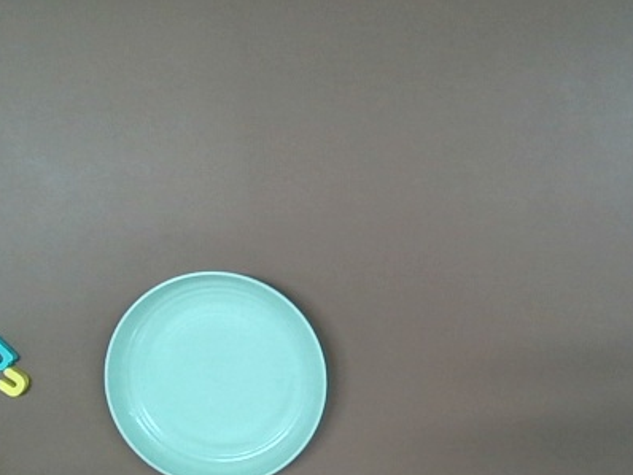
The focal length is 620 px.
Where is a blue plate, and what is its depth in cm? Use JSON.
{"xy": [215, 374], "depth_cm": 56.9}
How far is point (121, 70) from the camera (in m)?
0.53
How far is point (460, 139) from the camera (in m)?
0.54
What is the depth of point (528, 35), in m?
0.52
